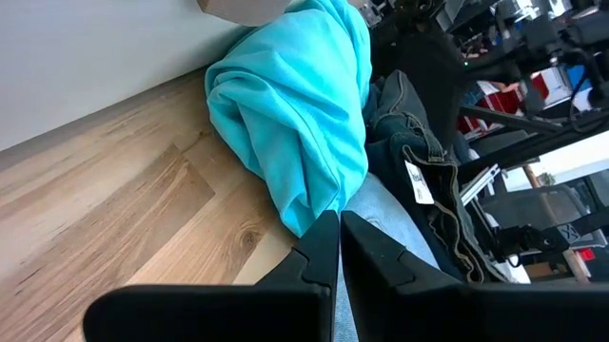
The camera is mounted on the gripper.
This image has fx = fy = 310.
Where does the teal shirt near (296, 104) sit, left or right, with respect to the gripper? left
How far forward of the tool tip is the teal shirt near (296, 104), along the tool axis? about 7.0 centimetres
